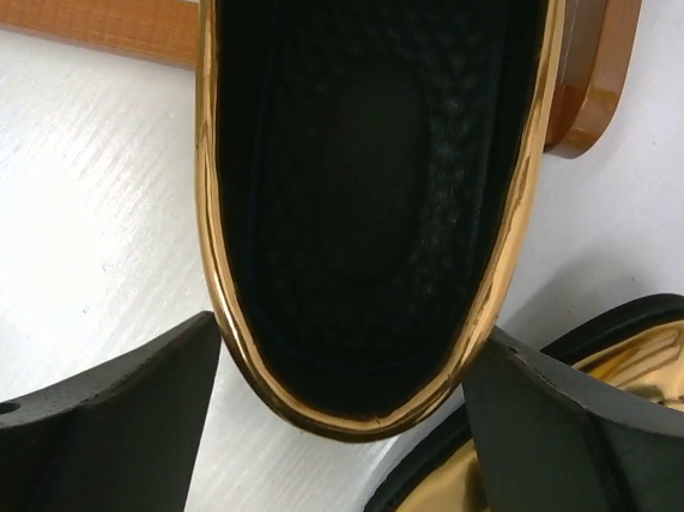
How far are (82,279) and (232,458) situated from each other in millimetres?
86

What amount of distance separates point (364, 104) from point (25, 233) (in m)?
0.131

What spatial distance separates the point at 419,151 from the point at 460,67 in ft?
0.086

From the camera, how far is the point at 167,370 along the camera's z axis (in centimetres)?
10.3

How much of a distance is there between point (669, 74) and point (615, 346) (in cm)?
11.1

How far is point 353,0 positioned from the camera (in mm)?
138

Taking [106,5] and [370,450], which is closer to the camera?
[106,5]

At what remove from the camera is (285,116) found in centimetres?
13.7

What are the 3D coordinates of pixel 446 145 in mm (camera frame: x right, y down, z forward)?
(30, -32, 136)

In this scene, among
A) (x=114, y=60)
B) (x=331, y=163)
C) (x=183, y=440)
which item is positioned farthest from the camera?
(x=114, y=60)

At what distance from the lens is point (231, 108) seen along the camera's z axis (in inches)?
4.42

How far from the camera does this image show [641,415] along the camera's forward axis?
0.070 meters

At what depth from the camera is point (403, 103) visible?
0.458 ft

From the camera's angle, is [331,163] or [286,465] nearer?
[331,163]

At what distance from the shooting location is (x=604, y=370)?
0.139m

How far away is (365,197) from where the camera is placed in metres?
0.140

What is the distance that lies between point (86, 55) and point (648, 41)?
21.0cm

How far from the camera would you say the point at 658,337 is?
0.453 ft

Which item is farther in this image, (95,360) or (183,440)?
(95,360)

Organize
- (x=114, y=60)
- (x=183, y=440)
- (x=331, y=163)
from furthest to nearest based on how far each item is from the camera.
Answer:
(x=114, y=60) > (x=331, y=163) > (x=183, y=440)

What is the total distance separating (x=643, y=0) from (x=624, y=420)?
180mm

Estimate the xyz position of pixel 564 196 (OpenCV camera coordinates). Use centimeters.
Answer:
(8.4, -2.2, 17.6)

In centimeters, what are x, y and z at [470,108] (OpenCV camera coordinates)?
(3.7, -4.2, 13.3)
